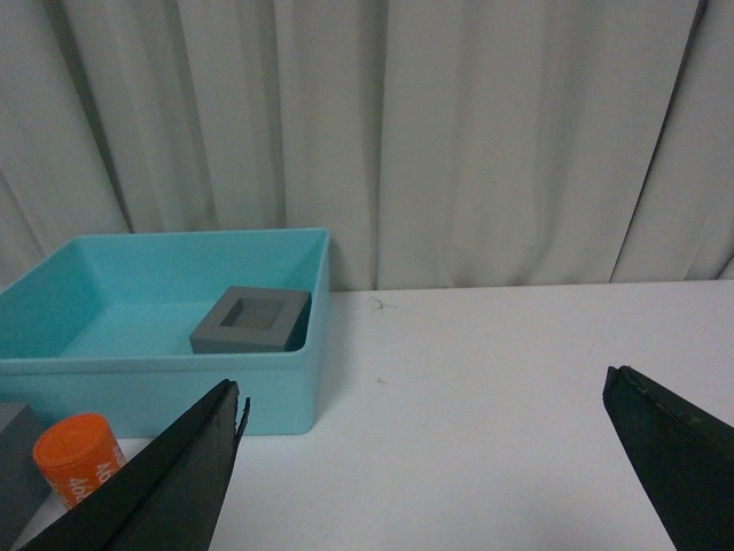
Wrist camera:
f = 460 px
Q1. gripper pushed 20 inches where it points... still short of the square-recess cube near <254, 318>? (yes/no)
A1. no

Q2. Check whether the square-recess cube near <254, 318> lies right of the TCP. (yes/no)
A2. no

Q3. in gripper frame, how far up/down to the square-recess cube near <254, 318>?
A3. down by 7.5 inches

